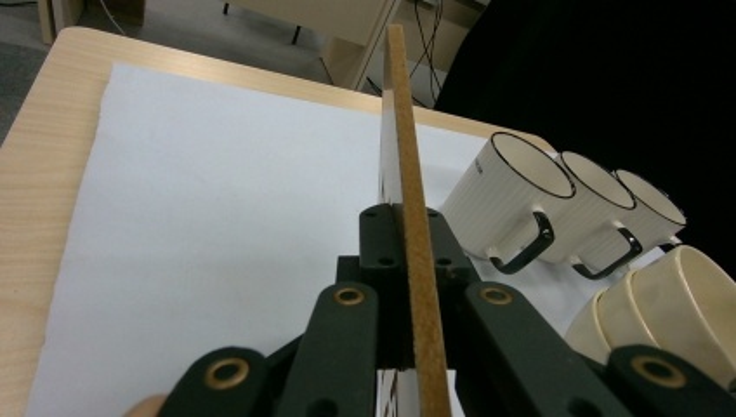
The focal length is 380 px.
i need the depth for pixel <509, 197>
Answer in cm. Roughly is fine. 31
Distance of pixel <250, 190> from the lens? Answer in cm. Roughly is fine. 31
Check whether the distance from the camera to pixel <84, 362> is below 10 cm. No.
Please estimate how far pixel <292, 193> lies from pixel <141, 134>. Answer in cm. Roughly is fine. 13
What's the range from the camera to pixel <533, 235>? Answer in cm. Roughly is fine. 32
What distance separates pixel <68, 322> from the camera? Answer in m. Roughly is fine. 0.19
